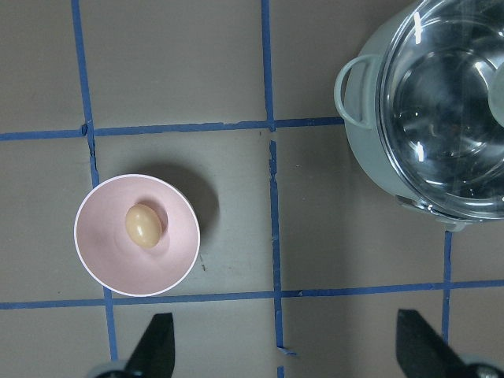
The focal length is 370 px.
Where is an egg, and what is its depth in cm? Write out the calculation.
Pixel: (144, 230)
Opposite edges: (133, 206), (153, 246)
Apparent span = sqrt((153 - 133)**2 + (246 - 206)**2) = 45 px
Physical span ~ 5.8 cm
Distance from the camera = focal length * physical span / apparent span = 370 * 5.8 / 45 = 47.7 cm
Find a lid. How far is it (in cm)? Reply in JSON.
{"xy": [442, 130], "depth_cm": 45.0}
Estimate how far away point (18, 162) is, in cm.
48.6
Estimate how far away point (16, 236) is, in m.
0.502
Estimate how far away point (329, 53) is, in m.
0.467
